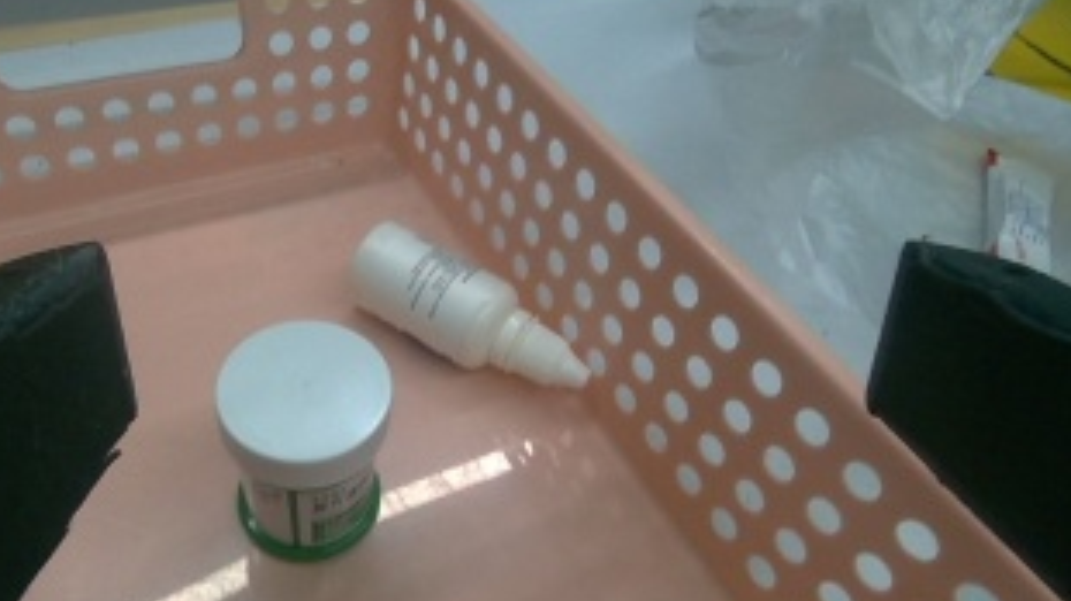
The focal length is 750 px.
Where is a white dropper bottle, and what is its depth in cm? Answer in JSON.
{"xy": [457, 302], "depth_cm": 23.1}
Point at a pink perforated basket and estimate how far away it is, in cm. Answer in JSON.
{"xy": [768, 419], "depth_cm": 17.9}
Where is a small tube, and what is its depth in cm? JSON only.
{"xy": [1017, 212], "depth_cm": 33.0}
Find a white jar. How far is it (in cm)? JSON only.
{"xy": [302, 436], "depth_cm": 16.4}
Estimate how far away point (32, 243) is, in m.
0.261
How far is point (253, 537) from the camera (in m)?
0.199
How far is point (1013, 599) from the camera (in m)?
0.139
